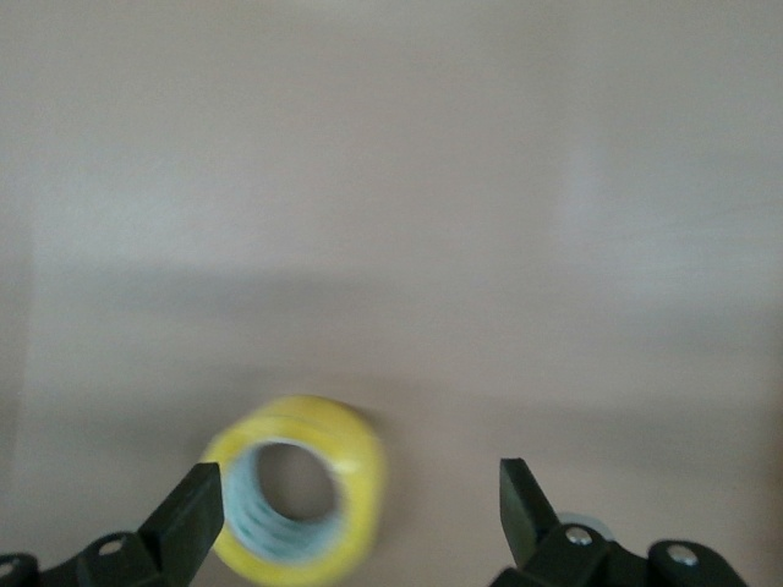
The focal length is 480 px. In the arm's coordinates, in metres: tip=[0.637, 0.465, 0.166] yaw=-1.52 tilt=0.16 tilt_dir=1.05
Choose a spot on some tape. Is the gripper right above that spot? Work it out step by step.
Tape: at (275, 550)
Where the gripper would land: (407, 375)
Gap right in the image ≈ -0.078 m
Gap up in the image ≈ -0.101 m
Image right, in the arm's axes = (cos(yaw), sin(yaw)) = (cos(-1.52), sin(-1.52)) = (0.051, -0.999)
Image up, in the arm's axes = (-sin(yaw), cos(yaw)) = (0.999, 0.051)
Move = gap right × image right + gap up × image up = -0.078 × (0.051, -0.999) + (-0.101) × (0.999, 0.051) = (-0.105, 0.073) m
Goal = tip + move = (0.637, 0.465) + (-0.105, 0.073) = (0.532, 0.538) m
Distance to move = √((-0.105)² + 0.073²) = 0.128 m
Lined up (within 0.02 m)? 0.128 ≥ 0.02, so no
